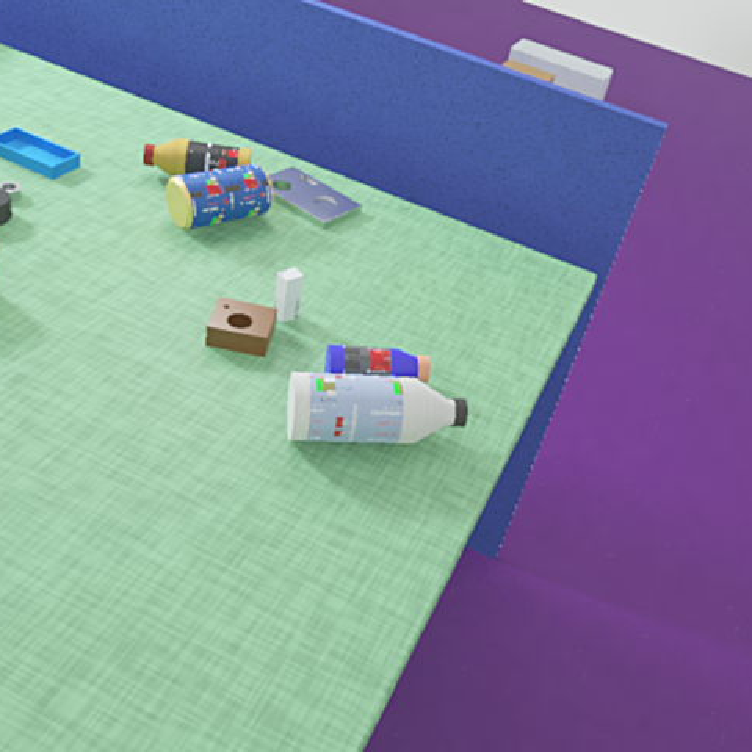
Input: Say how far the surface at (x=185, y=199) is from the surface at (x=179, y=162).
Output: 12.4 cm
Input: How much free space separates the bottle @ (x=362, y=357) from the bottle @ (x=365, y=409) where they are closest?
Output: 2.8 cm
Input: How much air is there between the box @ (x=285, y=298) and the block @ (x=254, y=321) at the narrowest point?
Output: 1.1 cm
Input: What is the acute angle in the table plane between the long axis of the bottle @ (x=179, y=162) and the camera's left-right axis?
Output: 2 deg
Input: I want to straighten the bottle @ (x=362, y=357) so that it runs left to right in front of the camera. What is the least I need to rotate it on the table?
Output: 6 deg
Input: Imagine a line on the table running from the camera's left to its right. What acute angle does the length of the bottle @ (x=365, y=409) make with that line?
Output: 7 deg
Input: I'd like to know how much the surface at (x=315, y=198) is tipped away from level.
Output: 5 deg
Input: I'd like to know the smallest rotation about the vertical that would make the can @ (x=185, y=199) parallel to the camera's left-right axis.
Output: 36 deg
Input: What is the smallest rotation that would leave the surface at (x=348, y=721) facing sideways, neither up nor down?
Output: 90 deg
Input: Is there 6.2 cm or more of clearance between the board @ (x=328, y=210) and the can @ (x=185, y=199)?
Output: no
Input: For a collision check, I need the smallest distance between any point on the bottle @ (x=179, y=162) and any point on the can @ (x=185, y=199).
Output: 0.7 cm
